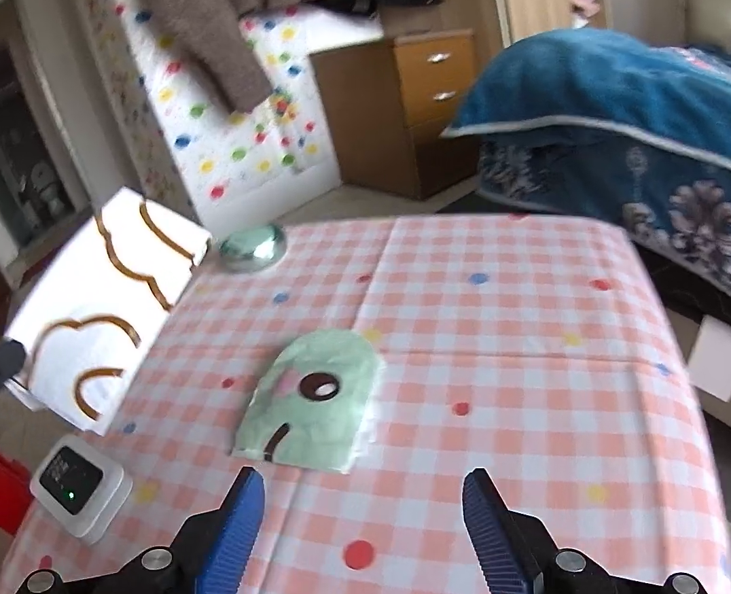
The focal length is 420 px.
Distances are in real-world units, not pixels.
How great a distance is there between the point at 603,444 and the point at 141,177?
2.121 meters

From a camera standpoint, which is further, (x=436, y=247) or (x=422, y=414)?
(x=436, y=247)

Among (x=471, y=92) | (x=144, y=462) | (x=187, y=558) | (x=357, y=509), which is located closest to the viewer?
(x=187, y=558)

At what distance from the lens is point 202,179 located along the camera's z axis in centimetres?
133.9

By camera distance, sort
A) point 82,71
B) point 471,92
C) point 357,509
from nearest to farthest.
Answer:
point 357,509, point 471,92, point 82,71

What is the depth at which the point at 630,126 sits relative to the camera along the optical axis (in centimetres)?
32.6

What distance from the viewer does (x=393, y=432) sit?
217 mm

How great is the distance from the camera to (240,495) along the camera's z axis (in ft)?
0.304

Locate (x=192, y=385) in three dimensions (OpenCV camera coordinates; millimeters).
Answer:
(-126, 60, 281)

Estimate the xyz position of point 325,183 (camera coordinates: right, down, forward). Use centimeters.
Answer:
(-16.1, -46.6, 165.8)

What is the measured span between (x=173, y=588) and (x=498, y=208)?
0.609m

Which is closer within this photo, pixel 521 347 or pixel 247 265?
pixel 521 347

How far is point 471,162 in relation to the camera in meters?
1.507

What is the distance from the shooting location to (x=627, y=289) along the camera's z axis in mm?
281

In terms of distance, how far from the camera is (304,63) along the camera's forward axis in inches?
55.59

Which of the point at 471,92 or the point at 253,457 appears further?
the point at 471,92

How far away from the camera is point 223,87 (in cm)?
111.0

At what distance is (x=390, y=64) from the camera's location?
117.3 centimetres

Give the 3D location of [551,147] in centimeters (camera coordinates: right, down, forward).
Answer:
(22.9, -19.7, 46.8)

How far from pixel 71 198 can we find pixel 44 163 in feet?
1.970

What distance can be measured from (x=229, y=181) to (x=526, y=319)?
1.346 meters

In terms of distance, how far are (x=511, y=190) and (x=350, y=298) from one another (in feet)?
1.144

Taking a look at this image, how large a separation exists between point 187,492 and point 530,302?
0.257 m
